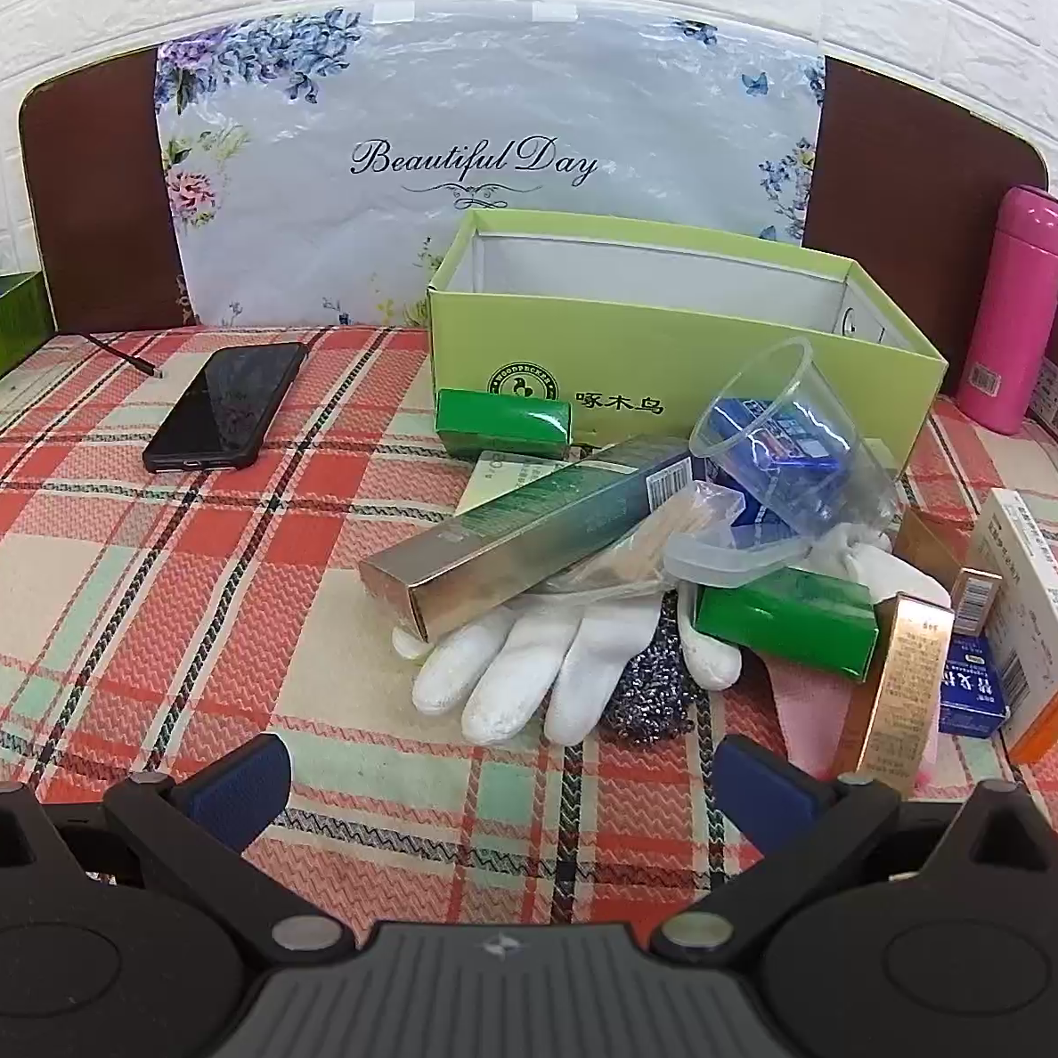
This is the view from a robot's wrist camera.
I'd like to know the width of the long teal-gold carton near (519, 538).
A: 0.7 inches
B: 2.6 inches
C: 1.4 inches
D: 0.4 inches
C: 1.4 inches
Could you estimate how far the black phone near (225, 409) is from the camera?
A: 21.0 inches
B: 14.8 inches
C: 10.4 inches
B: 14.8 inches
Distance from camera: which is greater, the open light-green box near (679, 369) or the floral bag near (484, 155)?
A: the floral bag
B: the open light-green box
A: the floral bag
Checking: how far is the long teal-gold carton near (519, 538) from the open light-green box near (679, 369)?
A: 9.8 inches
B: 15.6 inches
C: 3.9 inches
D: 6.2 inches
D: 6.2 inches
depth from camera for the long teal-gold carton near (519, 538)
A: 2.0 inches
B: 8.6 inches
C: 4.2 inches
B: 8.6 inches
